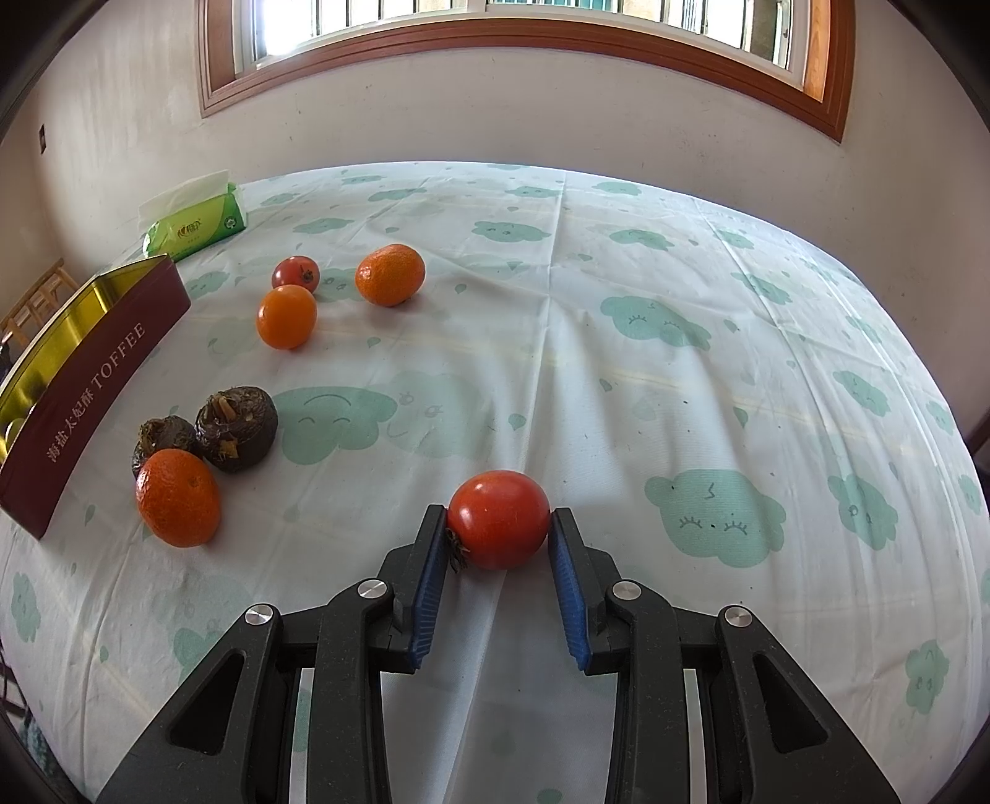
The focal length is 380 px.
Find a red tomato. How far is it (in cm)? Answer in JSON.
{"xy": [500, 512], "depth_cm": 10.6}
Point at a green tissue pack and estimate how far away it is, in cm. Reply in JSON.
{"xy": [197, 213], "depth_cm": 28.2}
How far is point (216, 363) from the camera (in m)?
0.183
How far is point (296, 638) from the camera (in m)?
0.065
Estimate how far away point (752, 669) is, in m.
0.048
